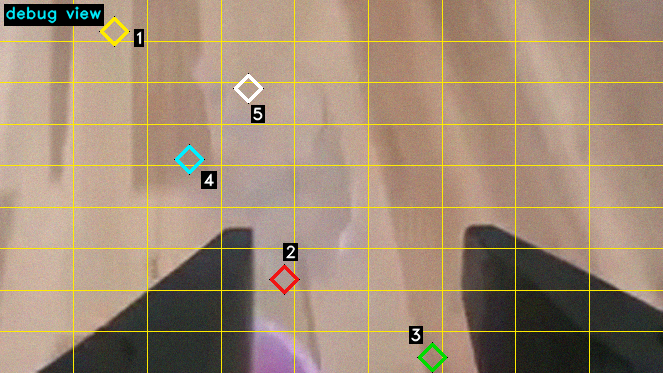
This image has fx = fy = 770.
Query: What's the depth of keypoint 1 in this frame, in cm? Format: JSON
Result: {"estimate_cm": 47.9}
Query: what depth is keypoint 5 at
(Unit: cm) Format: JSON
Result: {"estimate_cm": 42.6}
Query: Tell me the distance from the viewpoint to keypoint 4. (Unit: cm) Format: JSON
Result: {"estimate_cm": 41.1}
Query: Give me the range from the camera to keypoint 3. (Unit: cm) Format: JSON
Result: {"estimate_cm": 32.9}
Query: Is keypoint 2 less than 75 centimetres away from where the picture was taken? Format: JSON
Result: {"estimate": true}
